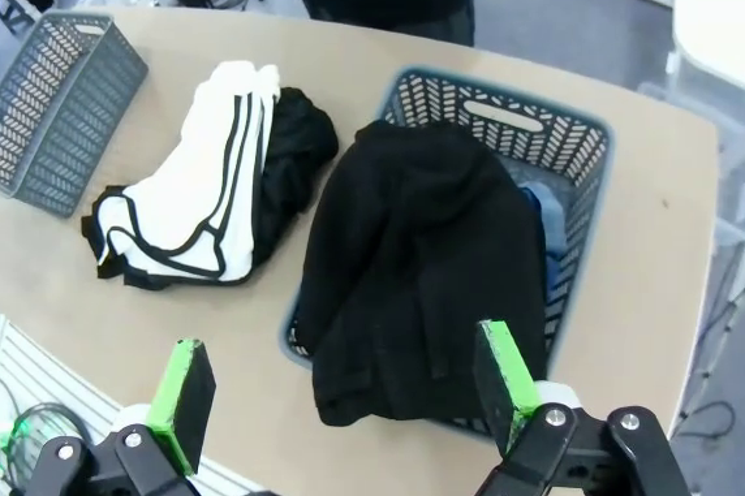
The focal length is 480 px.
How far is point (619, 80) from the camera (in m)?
1.476
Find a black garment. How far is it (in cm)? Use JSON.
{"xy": [426, 245], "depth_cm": 34.7}
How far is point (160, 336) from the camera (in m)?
0.546
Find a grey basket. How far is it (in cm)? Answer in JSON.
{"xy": [91, 86], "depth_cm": 58.2}
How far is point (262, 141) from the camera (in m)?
0.518
